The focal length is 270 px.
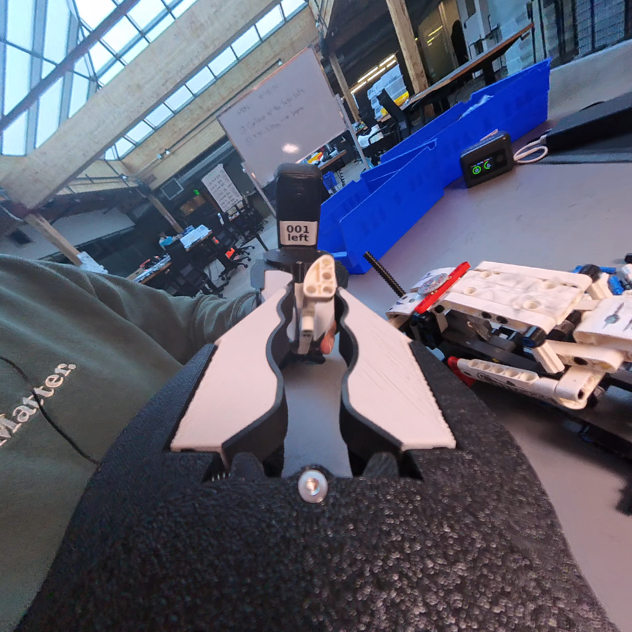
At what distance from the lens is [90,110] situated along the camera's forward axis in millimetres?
4217

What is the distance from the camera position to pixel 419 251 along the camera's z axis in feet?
1.36

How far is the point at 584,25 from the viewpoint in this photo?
133.01 inches

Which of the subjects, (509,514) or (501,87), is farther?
(501,87)

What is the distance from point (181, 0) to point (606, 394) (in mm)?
7452

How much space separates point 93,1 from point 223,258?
13.323 feet

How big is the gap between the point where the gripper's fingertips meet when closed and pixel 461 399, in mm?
96

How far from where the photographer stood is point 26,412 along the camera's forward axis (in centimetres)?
21.1

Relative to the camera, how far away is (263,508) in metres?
0.05

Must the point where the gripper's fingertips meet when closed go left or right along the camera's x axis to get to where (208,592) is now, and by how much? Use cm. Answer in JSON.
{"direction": "left", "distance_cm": 1.6}

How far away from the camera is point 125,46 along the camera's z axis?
468.1cm

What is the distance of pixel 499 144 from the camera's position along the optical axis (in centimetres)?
44.1

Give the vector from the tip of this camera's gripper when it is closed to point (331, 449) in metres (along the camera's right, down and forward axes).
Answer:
(0.013, 0.130, 0.077)

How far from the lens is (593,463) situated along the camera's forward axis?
14.0cm

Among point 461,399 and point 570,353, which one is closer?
point 461,399

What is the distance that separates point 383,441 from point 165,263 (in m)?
3.63

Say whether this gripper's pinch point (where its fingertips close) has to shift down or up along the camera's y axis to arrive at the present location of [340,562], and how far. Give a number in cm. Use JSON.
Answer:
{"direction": "down", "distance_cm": 5.4}

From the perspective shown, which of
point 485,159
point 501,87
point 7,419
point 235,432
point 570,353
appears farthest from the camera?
point 501,87

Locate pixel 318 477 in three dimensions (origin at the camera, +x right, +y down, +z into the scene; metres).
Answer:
(0.001, 0.033, 0.054)

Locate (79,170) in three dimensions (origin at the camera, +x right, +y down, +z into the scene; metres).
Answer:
(-4.042, -2.495, 4.532)

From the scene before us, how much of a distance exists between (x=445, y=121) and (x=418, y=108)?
320.8 cm

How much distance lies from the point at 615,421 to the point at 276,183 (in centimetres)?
28.0

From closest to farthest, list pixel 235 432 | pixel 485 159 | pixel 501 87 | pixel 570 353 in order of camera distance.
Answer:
pixel 235 432 → pixel 570 353 → pixel 485 159 → pixel 501 87

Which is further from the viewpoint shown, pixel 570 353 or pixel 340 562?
pixel 570 353

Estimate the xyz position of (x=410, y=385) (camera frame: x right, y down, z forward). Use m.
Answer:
(0.028, 0.021, 0.079)

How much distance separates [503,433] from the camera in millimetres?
67

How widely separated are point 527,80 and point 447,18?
6.73m
